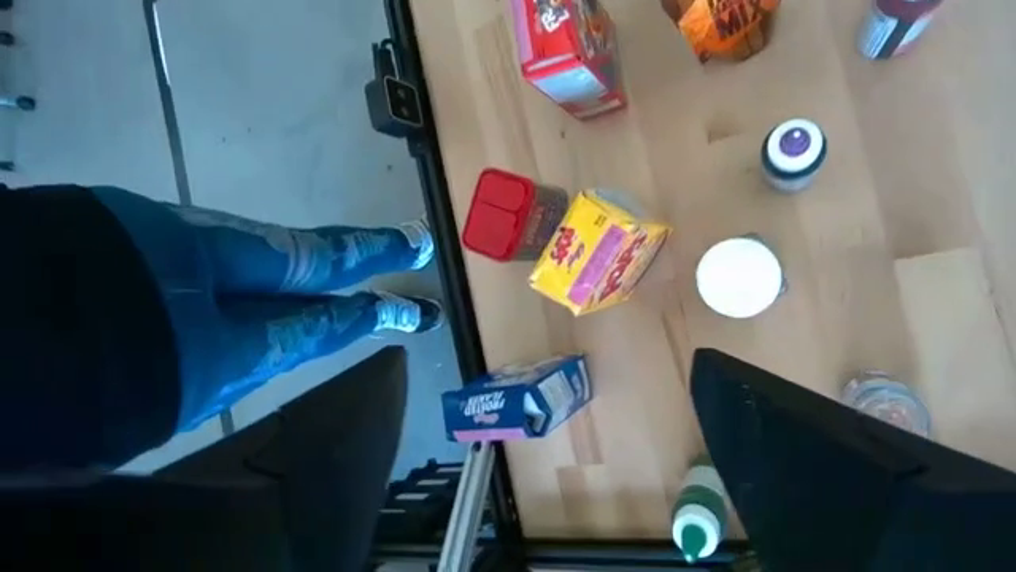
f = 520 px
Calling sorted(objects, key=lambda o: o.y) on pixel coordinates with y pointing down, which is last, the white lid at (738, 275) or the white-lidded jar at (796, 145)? the white lid
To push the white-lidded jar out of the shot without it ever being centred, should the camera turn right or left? left
